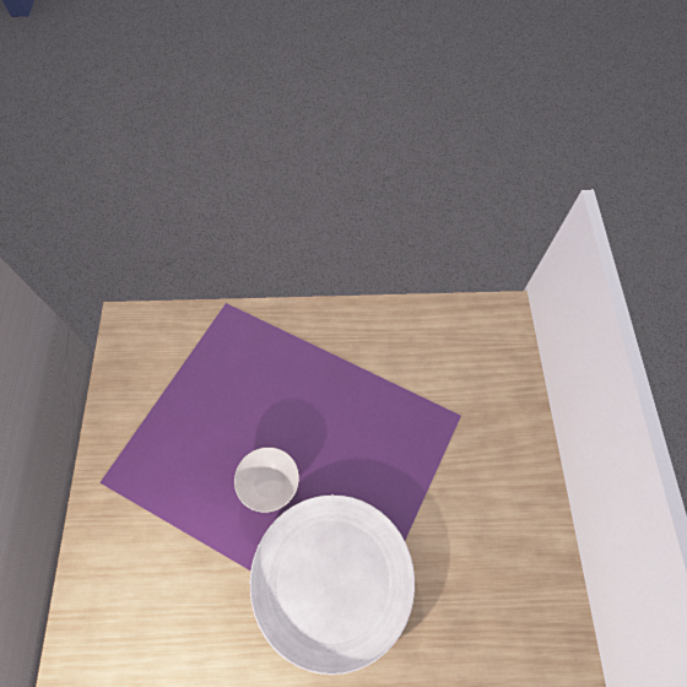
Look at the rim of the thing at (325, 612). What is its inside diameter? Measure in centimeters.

About 27.6 centimetres

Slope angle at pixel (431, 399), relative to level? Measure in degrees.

About 5°

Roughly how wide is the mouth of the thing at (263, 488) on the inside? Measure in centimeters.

About 11.4 centimetres

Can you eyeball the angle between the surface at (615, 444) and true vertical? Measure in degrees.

About 0°

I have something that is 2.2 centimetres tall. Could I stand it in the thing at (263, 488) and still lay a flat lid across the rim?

Yes

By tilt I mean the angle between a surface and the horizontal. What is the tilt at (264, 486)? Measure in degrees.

About 0°

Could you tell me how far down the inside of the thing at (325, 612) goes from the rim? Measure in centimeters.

About 3.1 centimetres

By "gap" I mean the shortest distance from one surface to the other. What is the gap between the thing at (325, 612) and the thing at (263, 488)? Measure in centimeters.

About 1.0 centimetres

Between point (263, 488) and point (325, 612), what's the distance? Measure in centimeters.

About 24.1 centimetres

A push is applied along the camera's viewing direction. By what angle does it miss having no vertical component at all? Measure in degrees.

About 65°

